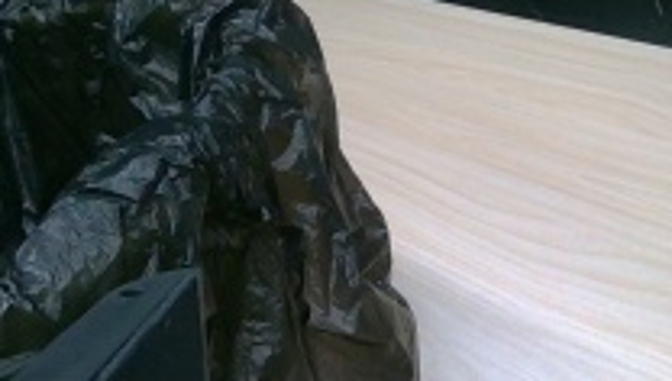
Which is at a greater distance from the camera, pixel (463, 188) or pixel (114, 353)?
pixel (463, 188)
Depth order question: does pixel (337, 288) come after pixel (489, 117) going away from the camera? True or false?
false
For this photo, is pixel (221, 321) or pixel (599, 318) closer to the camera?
pixel (221, 321)
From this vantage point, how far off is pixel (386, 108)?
about 578 millimetres
